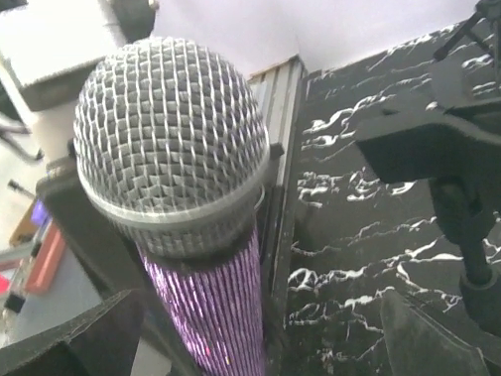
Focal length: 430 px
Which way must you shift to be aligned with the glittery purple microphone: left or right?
left
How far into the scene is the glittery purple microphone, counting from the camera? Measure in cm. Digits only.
9.5
